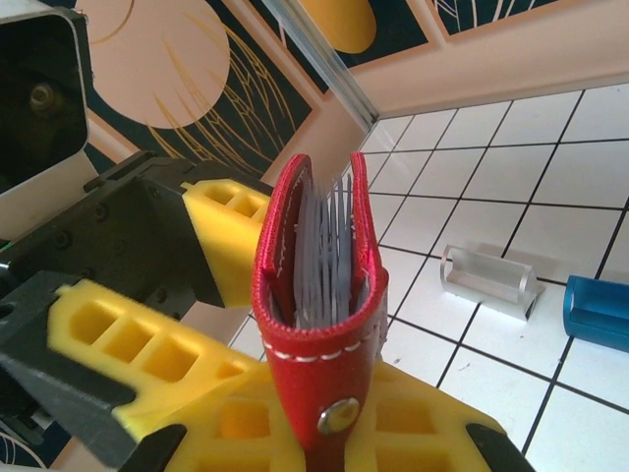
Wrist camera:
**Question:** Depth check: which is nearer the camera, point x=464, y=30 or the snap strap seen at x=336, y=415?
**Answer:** snap strap seen at x=336, y=415

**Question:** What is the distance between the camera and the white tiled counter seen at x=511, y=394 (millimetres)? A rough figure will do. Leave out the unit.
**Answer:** 372

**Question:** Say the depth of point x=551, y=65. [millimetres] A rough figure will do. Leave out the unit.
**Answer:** 578

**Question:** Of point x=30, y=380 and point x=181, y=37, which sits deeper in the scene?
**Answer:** point x=181, y=37

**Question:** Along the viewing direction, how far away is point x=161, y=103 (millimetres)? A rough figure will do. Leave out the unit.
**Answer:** 674

